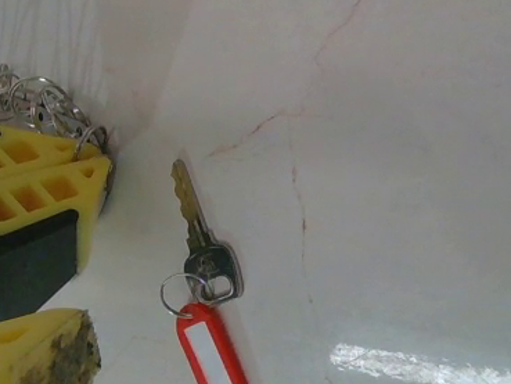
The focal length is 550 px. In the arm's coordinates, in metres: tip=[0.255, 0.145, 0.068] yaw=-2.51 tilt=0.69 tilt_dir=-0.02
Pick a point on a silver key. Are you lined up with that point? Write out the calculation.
Silver key: at (187, 207)
Spot straight below the gripper: (450, 259)
Error right in the picture ~ -0.096 m
Error up in the picture ~ 0.004 m
Picture right, in the arm's axes = (cos(yaw), sin(yaw)) = (cos(-2.51), sin(-2.51)) = (-0.807, -0.590)
Picture up, in the arm's axes = (-sin(yaw), cos(yaw)) = (0.590, -0.807)
Move = error right * picture right + error up * picture up = -0.096 * (-0.807, -0.590) + 0.004 * (0.590, -0.807) = (0.080, 0.053) m
Target = tip + move = (0.255, 0.145) + (0.080, 0.053) = (0.335, 0.198) m
Distance to move = sqrt(0.080**2 + 0.053**2) = 0.096 m
Lined up (within 0.02 m)? 0.096 >= 0.02, so no
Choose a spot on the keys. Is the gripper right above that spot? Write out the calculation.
Keys: at (212, 275)
Spot straight below the gripper: (450, 259)
Error right in the picture ~ -0.084 m
Error up in the picture ~ -0.019 m
Picture right, in the arm's axes = (cos(yaw), sin(yaw)) = (cos(-2.51), sin(-2.51)) = (-0.807, -0.590)
Picture up, in the arm's axes = (-sin(yaw), cos(yaw)) = (0.590, -0.807)
Move = error right * picture right + error up * picture up = -0.084 * (-0.807, -0.590) + (-0.019) * (0.590, -0.807) = (0.057, 0.065) m
Target = tip + move = (0.255, 0.145) + (0.057, 0.065) = (0.312, 0.210) m
Distance to move = sqrt(0.057**2 + 0.065**2) = 0.086 m
Lined up (within 0.02 m)? 0.086 >= 0.02, so no
